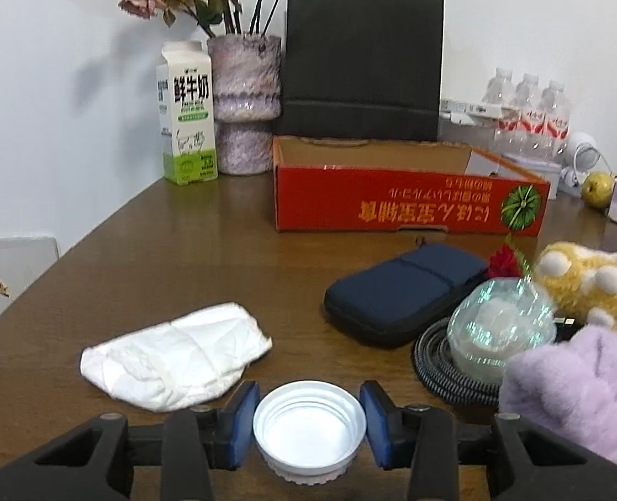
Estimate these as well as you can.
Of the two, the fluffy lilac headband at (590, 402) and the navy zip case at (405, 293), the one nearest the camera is the fluffy lilac headband.
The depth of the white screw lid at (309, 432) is twelve centimetres.
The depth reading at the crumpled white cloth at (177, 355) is twenty-three centimetres.
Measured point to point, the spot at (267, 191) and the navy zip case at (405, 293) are thirty-seven centimetres apart.
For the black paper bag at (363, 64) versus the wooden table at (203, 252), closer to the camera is the wooden table.
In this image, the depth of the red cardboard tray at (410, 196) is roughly forty-three centimetres.
